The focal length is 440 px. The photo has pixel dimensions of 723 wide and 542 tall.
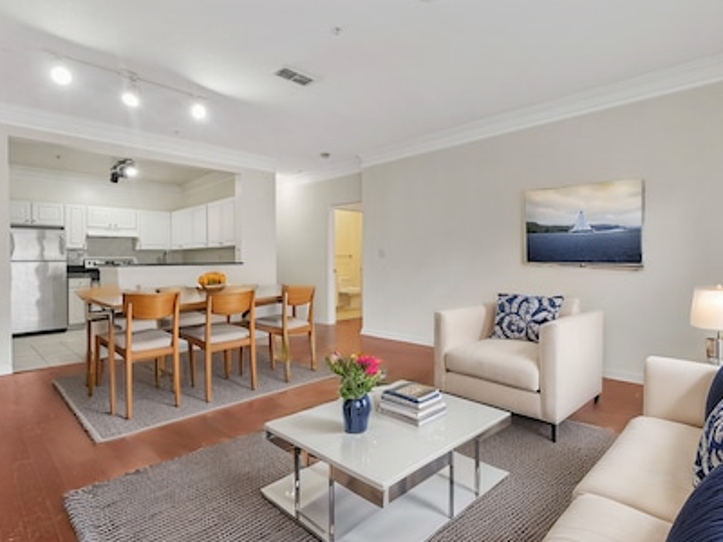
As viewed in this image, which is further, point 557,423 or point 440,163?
point 440,163

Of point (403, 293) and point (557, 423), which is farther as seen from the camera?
point (403, 293)

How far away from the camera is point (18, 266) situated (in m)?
6.16

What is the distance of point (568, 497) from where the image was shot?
1.98 meters

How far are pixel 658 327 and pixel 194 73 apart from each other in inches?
165

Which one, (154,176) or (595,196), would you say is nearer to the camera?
(595,196)

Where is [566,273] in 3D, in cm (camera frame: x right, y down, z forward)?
(193, 2, 393)

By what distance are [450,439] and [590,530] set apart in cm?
66

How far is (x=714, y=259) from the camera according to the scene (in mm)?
3105

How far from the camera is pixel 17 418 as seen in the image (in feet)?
10.4

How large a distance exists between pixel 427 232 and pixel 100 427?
3632 mm

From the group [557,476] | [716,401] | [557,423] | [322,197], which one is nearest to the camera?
[716,401]

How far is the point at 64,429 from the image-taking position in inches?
117

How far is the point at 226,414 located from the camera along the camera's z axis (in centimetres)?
315

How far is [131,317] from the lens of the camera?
122 inches

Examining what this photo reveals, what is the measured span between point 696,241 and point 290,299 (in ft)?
11.0

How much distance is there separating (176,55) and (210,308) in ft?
6.02

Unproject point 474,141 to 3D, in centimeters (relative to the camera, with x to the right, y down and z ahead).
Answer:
(125, -141, 463)

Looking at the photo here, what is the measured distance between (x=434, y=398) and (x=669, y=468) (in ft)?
3.06

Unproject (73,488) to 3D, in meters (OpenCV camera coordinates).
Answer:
(-1.38, 1.05, 2.24)

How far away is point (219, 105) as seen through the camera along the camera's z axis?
13.5ft

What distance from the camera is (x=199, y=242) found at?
7264 mm

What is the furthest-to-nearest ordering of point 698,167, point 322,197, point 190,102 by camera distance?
point 322,197 > point 190,102 > point 698,167
